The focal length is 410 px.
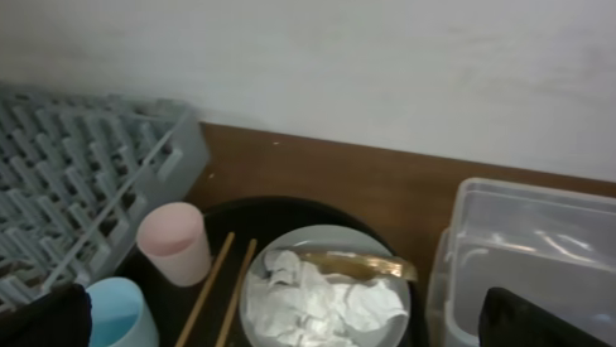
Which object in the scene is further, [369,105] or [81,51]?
[81,51]

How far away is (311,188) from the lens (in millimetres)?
609

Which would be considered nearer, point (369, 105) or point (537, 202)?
point (537, 202)

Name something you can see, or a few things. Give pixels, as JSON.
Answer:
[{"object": "clear plastic tub", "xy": [571, 260]}, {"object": "pink cup", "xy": [176, 244]}, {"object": "light blue cup", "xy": [120, 322]}]

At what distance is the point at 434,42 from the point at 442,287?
0.293 metres

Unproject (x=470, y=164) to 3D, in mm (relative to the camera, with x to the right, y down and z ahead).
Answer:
(238, -14, 619)

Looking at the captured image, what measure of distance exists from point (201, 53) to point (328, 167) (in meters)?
0.271

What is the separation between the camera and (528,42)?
1.572 feet

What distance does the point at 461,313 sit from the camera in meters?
0.449

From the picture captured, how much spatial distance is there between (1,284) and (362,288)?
0.394 m

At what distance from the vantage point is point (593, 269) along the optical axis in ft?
1.559

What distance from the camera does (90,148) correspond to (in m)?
0.638

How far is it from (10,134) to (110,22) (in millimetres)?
284

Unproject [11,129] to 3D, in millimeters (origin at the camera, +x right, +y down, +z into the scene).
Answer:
(-535, -79, 700)

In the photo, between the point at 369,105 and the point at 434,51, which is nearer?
the point at 434,51

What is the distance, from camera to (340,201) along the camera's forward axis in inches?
23.11

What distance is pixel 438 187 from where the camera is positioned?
593 millimetres

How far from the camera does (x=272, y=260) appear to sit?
1.606 ft
